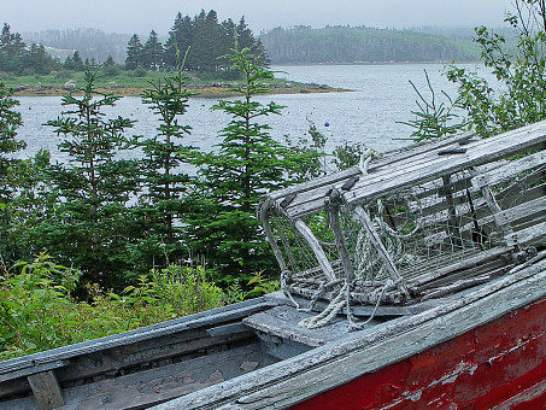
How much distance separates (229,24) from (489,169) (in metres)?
19.8

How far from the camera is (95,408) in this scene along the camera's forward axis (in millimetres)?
4510

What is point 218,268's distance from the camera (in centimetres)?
1045

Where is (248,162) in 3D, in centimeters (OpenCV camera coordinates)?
(-31, -56, 1004)

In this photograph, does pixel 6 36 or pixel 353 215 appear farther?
pixel 6 36

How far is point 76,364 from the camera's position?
15.6ft

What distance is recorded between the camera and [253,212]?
34.1 feet

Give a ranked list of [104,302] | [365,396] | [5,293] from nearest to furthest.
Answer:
1. [365,396]
2. [5,293]
3. [104,302]

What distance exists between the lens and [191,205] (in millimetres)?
10646

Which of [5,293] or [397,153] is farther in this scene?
[5,293]

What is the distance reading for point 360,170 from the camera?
4510 millimetres

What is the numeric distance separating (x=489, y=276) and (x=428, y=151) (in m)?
1.20

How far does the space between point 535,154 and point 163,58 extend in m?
19.3

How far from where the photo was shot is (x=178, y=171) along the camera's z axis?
11465mm

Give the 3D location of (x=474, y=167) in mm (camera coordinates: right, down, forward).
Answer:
(1187, -225, 4393)

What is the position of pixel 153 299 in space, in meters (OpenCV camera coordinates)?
(-1.22, 0.98, 7.87)

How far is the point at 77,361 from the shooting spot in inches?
186

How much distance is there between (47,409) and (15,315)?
213cm

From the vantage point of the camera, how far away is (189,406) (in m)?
2.65

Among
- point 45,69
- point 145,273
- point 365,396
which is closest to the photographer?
point 365,396

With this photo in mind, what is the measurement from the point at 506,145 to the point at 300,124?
34.3 metres

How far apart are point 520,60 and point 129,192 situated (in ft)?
20.0

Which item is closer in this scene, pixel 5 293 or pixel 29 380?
pixel 29 380
